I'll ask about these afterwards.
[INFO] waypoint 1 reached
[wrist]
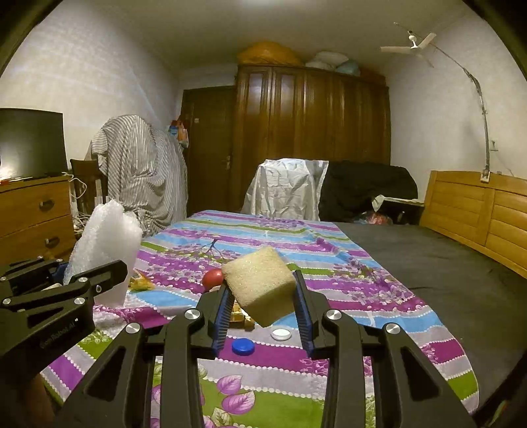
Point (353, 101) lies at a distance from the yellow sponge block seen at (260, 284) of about 2.67 m.
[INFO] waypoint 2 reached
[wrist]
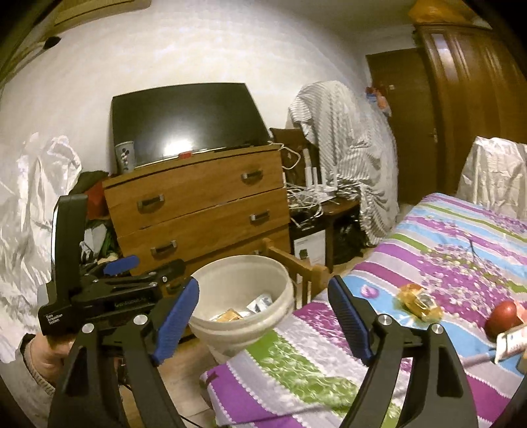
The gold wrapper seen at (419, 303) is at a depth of 0.26 m.
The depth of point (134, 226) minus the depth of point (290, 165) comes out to -0.71 m.
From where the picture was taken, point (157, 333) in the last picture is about 0.07 m away.
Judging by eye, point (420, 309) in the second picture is 0.26 m from the camera.
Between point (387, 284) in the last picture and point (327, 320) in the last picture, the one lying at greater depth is point (387, 284) in the last picture.
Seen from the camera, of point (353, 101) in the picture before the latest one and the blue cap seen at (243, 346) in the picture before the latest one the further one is point (353, 101) in the picture before the latest one.
